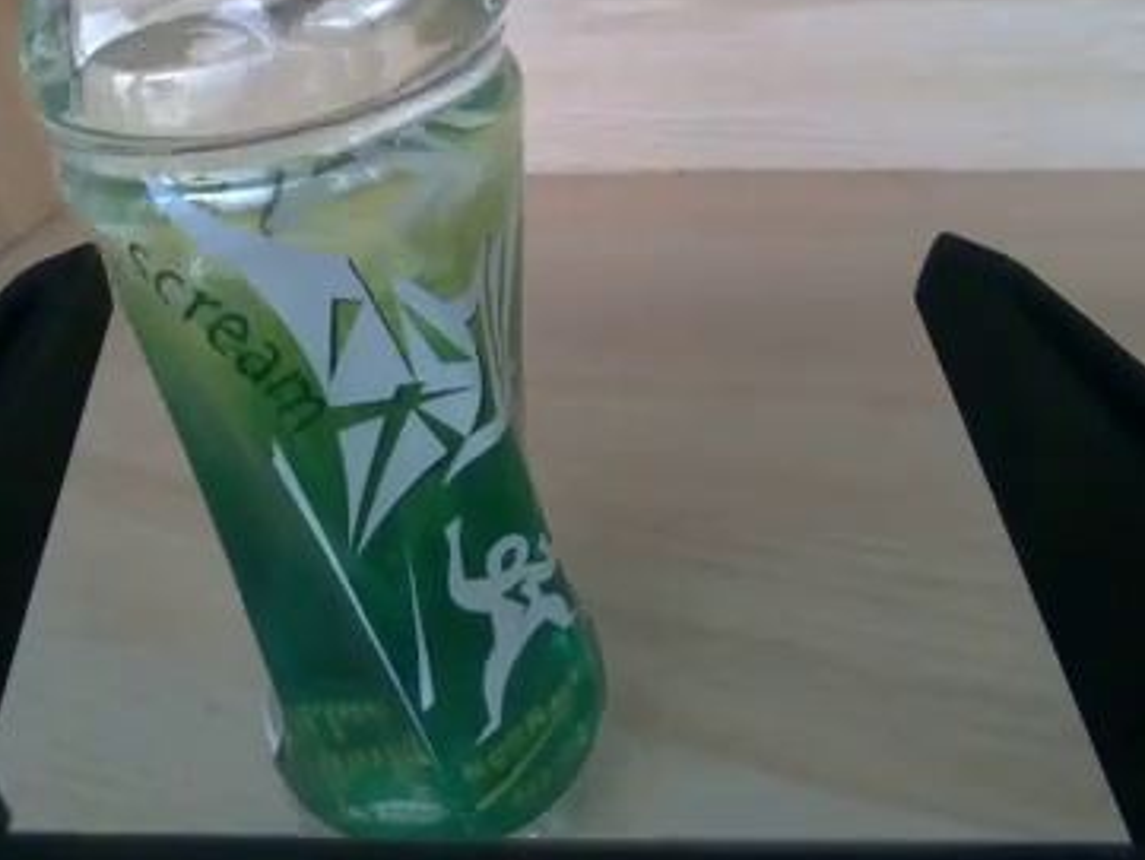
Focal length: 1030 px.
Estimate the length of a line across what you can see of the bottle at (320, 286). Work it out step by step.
True size ≈ 5.5 cm
Edge pixels: (128, 313), (517, 260)
Size in pixels = √((517 − 128)² + (313 − 260)²) = 393 px
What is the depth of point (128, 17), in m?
0.12
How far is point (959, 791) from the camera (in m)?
0.20
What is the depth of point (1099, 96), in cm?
36.9
